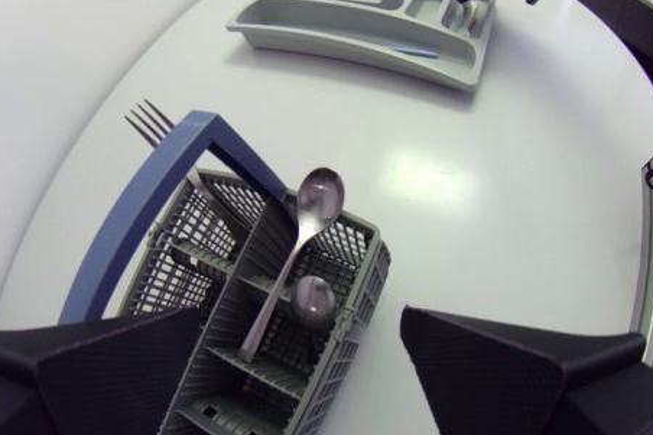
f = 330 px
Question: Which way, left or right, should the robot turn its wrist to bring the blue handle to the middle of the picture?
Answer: Left.

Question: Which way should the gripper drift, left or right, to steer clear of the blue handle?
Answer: Right.

